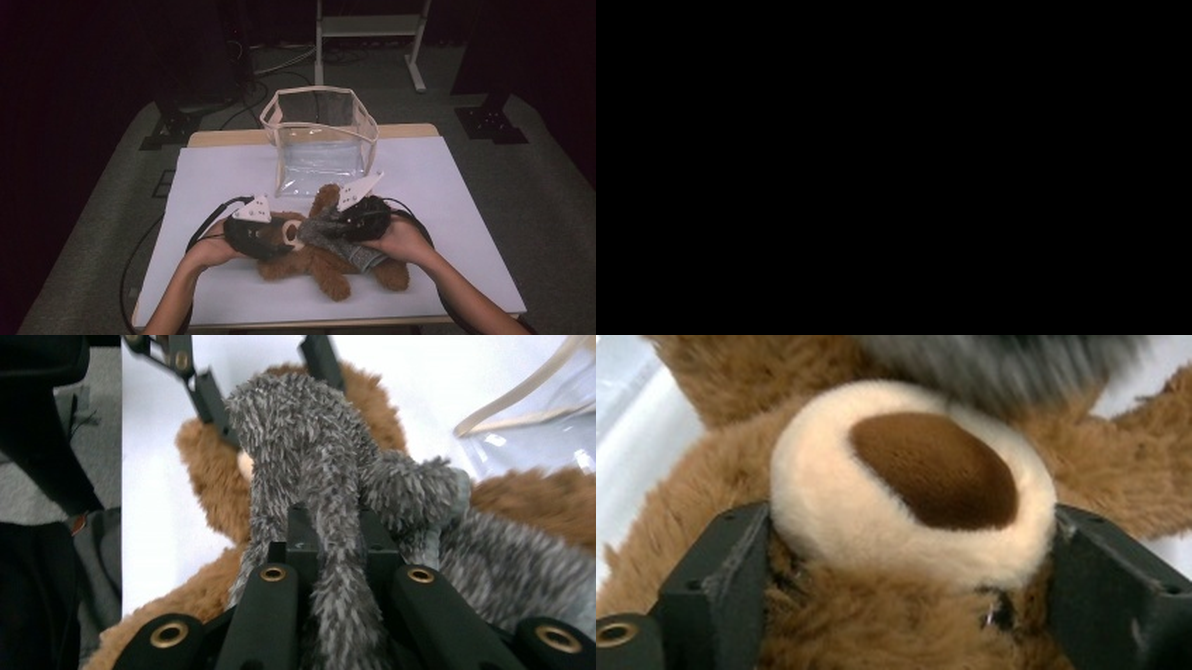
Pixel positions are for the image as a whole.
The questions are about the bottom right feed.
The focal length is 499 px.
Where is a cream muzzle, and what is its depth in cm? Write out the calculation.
Position in the image: (911, 482)
Opposite edges: (774, 458), (1052, 505)
Size in the image = sqrt((1052 - 774)**2 + (505 - 458)**2) = 282 px
Real size ~ 5.5 cm
Distance from the camera = focal length * real size / size in the image = 499 * 5.5 / 282 = 9.7 cm
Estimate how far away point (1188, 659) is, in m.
0.067
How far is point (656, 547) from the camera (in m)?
0.105
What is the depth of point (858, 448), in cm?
9.7
